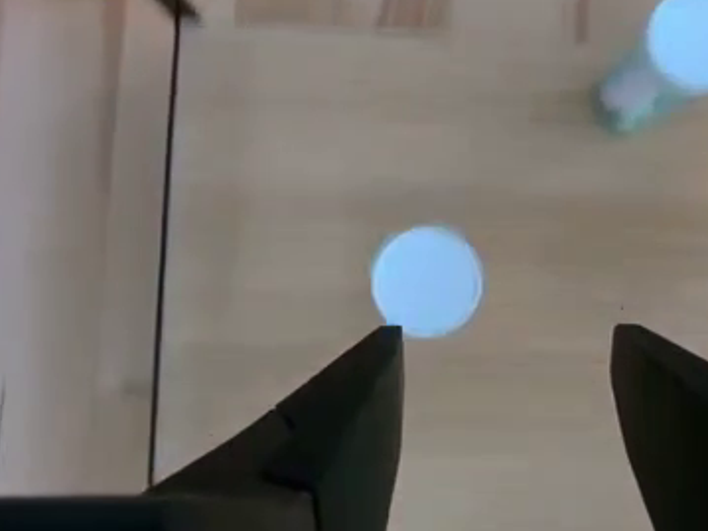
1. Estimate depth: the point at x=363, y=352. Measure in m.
0.095
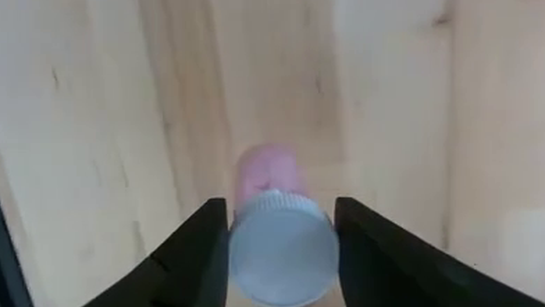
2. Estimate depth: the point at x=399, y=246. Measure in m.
0.080
